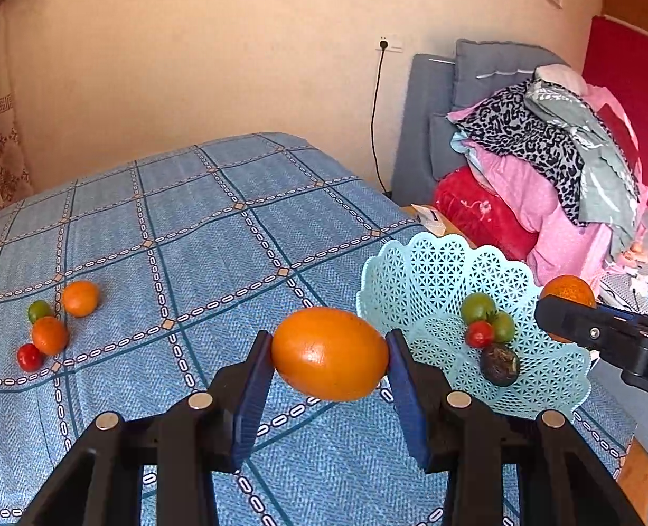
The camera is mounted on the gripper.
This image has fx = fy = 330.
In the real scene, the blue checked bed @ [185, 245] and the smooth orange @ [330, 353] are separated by 29.4 centimeters, point to point.
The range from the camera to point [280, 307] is 29.9 centimeters.
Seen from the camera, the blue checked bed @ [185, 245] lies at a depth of 34.6 centimeters.
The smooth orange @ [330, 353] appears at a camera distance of 10.4 centimeters.
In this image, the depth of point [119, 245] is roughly 34.1 centimeters.
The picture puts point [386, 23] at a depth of 113.2 centimeters.
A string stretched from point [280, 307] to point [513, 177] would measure 123.1 centimeters.
